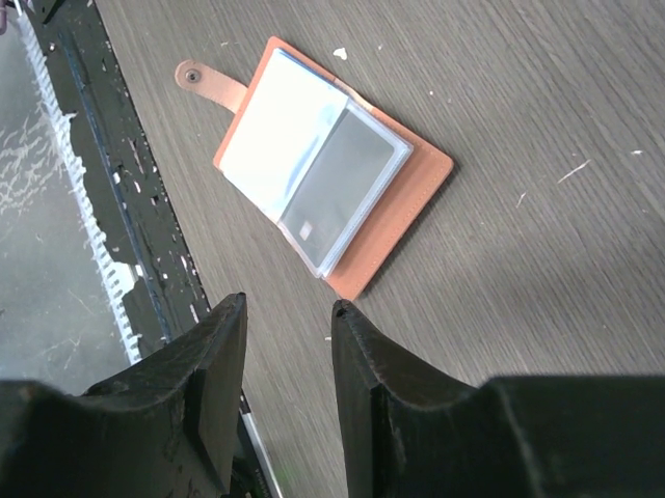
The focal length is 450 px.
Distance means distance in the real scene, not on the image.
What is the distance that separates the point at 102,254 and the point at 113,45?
202 millimetres

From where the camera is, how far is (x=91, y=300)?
0.445 meters

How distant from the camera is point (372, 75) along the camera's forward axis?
0.277 metres

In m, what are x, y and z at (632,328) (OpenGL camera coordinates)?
(0.137, -0.037, -0.217)

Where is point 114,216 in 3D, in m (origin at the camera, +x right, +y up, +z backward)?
(-0.210, 0.032, -0.416)

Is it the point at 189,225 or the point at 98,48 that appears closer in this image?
the point at 189,225

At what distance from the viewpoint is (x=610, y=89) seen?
216 millimetres

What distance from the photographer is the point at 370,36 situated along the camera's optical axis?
27.6 cm

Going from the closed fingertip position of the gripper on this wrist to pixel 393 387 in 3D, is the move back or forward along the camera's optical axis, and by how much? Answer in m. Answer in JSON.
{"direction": "back", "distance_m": 0.071}

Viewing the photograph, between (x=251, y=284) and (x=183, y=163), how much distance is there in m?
0.122

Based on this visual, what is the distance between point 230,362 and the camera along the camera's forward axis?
10.8 cm

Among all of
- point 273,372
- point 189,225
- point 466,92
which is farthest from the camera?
point 189,225

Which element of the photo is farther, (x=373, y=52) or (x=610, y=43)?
(x=373, y=52)

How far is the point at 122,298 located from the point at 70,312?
10.5 cm

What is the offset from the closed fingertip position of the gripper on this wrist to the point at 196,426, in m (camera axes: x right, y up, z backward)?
(-0.007, -0.009, 0.077)

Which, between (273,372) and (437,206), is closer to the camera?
(437,206)

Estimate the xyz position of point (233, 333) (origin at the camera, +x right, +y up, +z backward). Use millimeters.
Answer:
(-26, -22, -114)

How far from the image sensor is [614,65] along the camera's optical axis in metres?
0.215

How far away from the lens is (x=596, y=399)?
0.035 meters

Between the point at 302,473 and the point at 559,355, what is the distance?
0.194 metres

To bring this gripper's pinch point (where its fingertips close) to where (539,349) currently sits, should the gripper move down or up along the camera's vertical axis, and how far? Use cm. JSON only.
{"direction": "down", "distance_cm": 3.1}

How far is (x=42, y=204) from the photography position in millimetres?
490

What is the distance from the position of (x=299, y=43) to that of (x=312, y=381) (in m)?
0.231

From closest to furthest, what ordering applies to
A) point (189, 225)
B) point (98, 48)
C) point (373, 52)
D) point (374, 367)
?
point (374, 367), point (373, 52), point (189, 225), point (98, 48)

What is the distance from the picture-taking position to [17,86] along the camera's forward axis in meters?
0.507

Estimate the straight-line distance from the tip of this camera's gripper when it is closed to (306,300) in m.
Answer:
0.163

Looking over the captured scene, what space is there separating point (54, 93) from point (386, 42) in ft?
1.270
